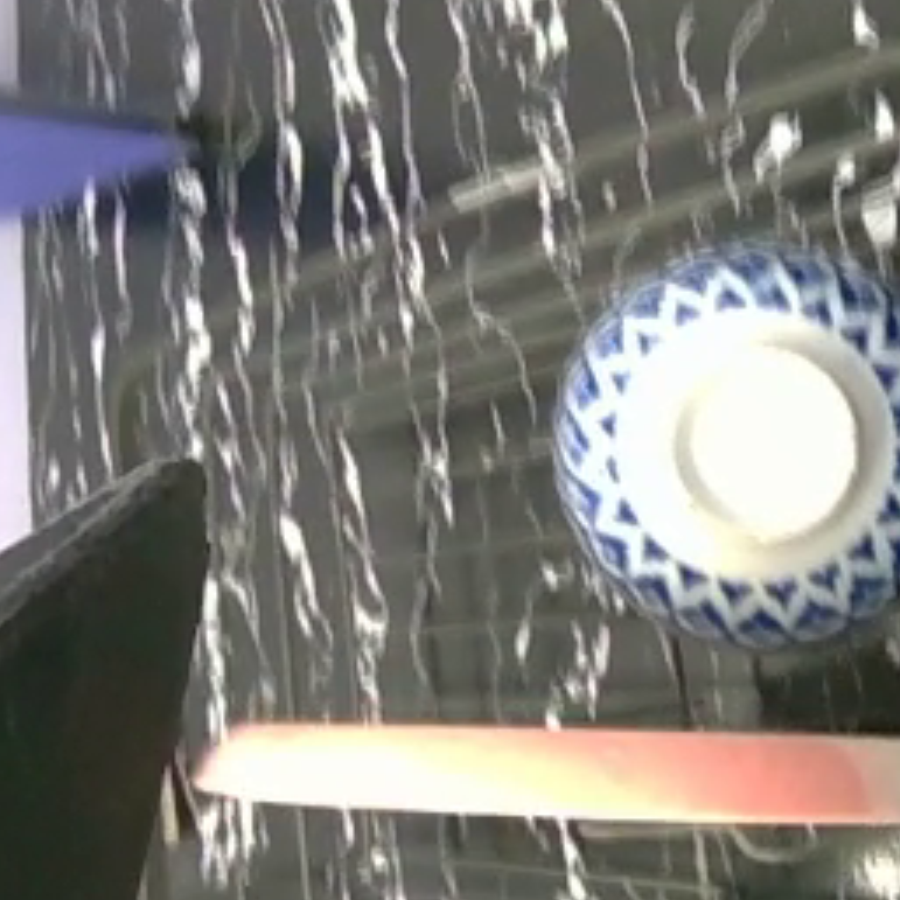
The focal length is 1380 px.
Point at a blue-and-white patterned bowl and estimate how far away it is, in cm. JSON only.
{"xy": [758, 432], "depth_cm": 33.4}
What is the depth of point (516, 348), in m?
0.56
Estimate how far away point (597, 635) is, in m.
0.52
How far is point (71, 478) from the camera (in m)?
0.86
